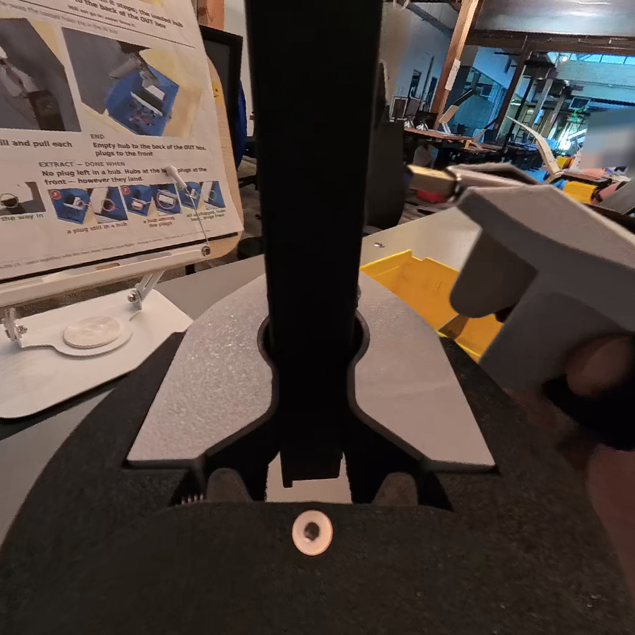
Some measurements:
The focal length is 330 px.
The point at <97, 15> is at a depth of 27.6 cm.
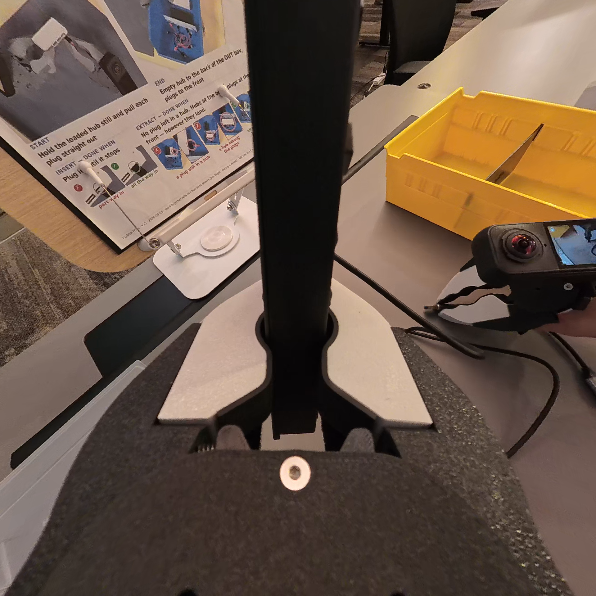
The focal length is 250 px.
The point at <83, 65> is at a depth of 22.6 cm.
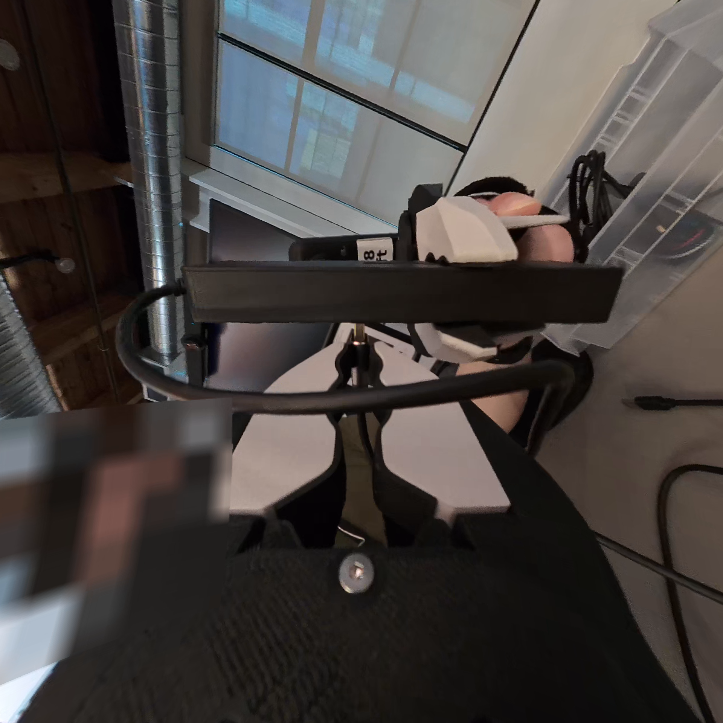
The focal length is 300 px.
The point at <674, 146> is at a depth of 22.6 cm.
